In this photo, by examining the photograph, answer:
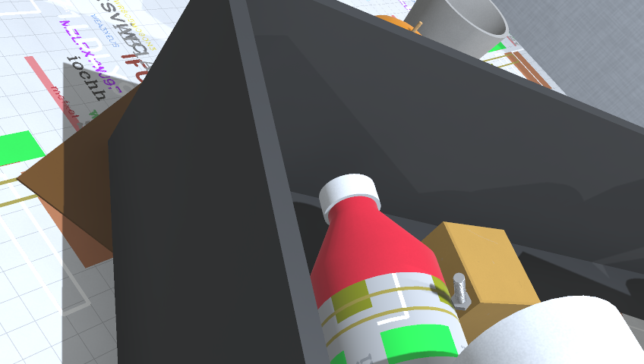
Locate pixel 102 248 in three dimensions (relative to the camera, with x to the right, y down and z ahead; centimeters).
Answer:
(-9.7, 2.9, 33.0)

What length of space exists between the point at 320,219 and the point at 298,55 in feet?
0.36

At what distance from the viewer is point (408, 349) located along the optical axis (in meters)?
0.30

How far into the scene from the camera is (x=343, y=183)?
37.8 centimetres

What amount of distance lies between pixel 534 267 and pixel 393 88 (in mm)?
210

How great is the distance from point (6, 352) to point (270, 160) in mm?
129

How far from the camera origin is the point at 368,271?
32.6 centimetres

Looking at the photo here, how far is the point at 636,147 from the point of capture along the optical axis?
458 mm

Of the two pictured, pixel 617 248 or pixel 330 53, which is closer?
pixel 330 53

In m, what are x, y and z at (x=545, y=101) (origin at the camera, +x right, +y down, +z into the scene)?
(0.121, -0.044, 0.405)

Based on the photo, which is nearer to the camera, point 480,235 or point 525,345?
point 525,345

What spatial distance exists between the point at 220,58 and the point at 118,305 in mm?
113

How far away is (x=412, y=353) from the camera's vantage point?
0.30 m

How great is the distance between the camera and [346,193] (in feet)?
1.23

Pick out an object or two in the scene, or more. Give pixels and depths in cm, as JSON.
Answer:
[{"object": "bolt", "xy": [460, 293], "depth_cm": 32.4}]

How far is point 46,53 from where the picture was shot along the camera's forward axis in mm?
386

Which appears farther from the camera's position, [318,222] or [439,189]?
[439,189]

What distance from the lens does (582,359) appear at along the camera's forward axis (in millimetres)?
233
